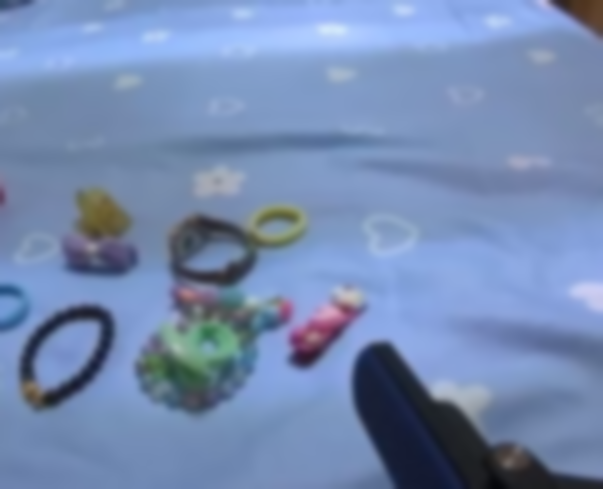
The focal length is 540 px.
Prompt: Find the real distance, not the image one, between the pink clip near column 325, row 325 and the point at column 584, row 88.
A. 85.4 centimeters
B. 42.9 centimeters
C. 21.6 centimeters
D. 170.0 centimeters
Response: B

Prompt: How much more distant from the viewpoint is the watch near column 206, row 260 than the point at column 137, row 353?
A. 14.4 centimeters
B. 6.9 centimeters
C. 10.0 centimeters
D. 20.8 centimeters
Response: B

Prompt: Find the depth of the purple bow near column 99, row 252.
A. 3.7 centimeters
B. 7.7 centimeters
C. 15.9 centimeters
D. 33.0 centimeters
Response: D

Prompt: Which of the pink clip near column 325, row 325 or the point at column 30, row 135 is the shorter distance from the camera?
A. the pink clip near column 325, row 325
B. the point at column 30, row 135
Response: A

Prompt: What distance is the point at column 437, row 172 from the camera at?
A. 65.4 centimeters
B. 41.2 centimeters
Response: B

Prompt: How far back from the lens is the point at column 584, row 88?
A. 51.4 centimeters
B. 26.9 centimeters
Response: A

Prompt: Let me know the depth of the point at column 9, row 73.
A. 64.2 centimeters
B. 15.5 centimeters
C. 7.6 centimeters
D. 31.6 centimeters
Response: A

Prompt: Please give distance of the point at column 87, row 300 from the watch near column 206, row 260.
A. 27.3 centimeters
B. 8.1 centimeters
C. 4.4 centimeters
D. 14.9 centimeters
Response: B

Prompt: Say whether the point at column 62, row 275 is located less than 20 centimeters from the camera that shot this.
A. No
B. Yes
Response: A

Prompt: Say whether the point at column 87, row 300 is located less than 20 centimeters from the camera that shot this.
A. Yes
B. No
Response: B

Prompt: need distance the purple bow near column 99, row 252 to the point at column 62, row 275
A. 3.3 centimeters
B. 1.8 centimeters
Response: A

